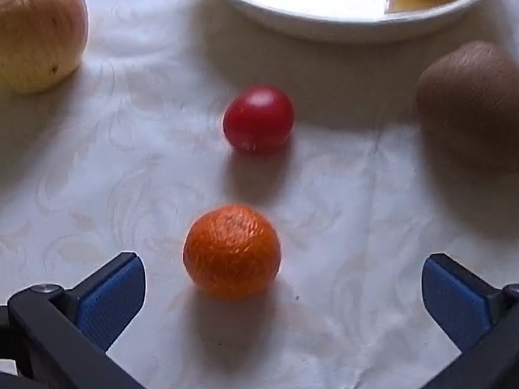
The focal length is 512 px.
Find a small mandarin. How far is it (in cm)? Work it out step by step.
Position in the image: (231, 251)
Endpoints: (182, 253), (281, 253)
Apparent size = 281 - 182 = 99 px
Real size ~ 3.6 cm
Depth = focal length * real size / apparent size = 512 * 3.6 / 99 = 18.6 cm
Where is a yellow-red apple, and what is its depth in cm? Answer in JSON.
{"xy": [26, 31], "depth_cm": 22.9}
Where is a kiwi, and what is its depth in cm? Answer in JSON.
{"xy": [479, 105], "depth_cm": 20.1}
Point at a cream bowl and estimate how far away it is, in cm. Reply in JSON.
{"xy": [410, 20], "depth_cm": 23.2}
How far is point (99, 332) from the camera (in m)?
0.10
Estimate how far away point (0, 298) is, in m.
0.19
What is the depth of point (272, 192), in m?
0.22
